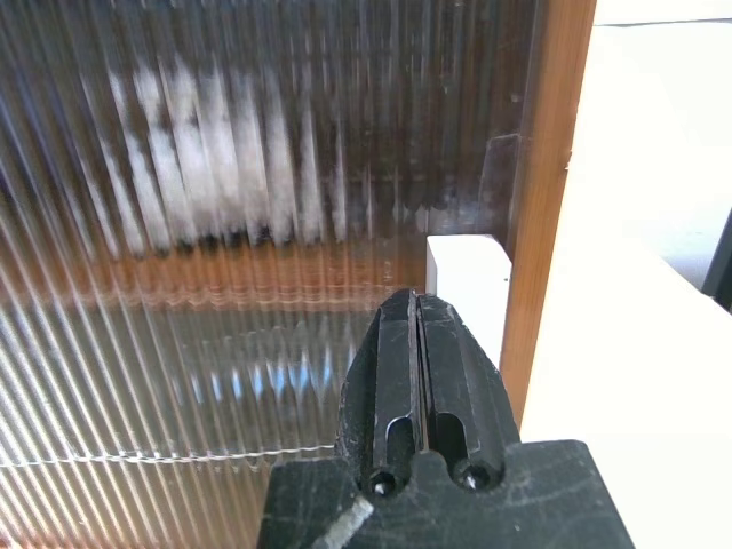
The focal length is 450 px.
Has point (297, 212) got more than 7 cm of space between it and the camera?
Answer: Yes
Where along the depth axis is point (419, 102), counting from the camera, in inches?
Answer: About 4.8 in
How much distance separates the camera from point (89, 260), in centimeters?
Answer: About 14.9 cm
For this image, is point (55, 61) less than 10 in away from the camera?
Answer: Yes
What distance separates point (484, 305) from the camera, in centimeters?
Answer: About 11.6 cm
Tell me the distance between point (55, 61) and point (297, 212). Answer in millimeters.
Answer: About 77 mm
